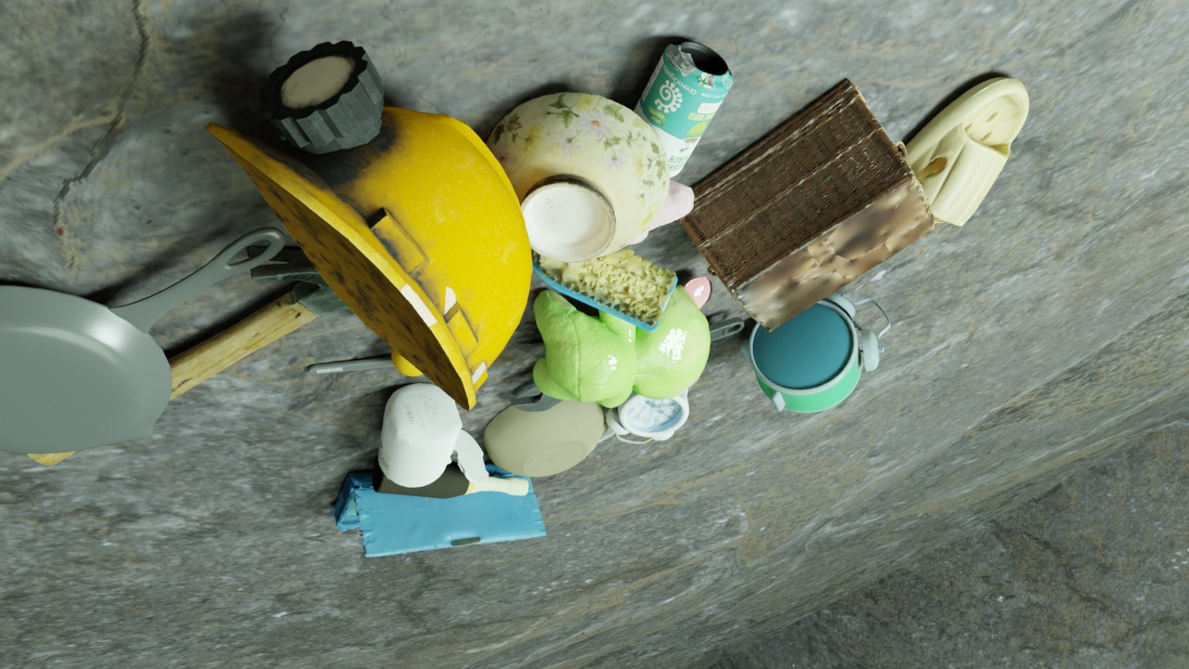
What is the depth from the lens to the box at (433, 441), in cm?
90.9
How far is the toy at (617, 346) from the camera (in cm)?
84.4
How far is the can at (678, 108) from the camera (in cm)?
64.2
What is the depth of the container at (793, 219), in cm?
75.7
